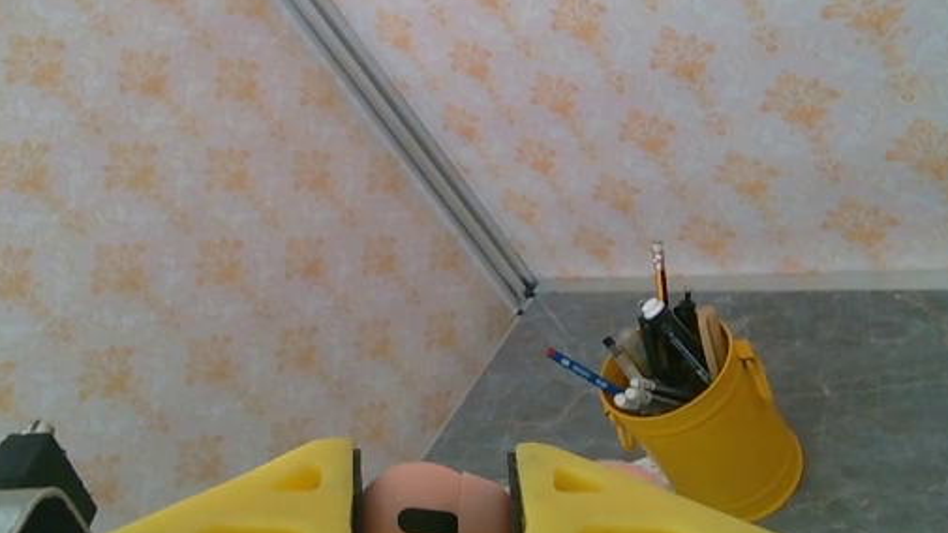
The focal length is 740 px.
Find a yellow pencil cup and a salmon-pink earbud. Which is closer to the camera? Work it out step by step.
Yellow pencil cup: pixel (725, 449), depth: about 46.3 cm
Salmon-pink earbud: pixel (438, 520), depth: about 8.4 cm
Depths: 8.4 < 46.3
Answer: salmon-pink earbud
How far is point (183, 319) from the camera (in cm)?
70.3
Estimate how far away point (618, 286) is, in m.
0.814
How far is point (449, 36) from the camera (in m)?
0.735
